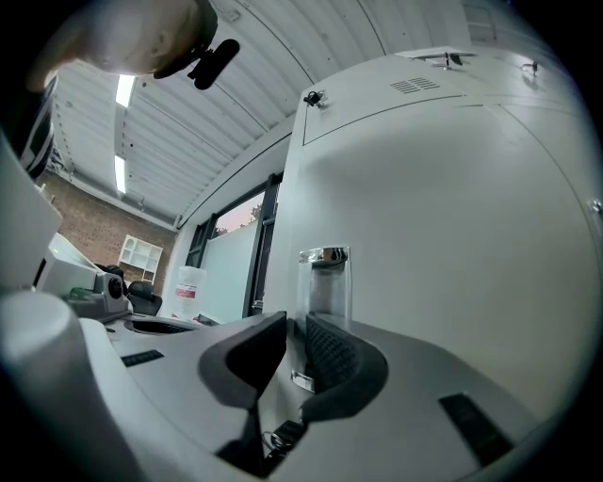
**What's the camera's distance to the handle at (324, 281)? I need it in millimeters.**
110 mm

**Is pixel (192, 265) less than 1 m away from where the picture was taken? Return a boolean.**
false

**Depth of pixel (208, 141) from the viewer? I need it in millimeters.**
1440 mm

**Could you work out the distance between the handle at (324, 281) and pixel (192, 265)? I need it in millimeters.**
3306 mm

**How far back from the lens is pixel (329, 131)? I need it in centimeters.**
17.0 cm

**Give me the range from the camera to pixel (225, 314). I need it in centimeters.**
134.9 cm

